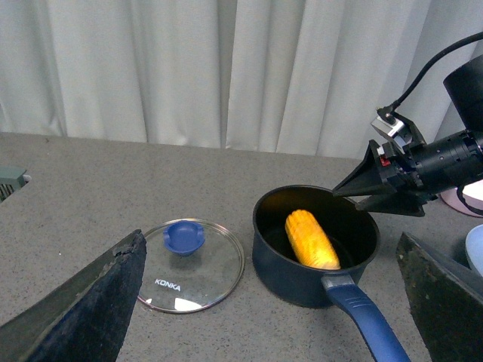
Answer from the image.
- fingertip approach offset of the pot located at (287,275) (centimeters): 18
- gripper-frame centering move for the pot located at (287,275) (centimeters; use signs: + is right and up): (5, -21)
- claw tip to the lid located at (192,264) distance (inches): 14
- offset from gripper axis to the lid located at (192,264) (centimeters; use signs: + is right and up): (-8, -25)
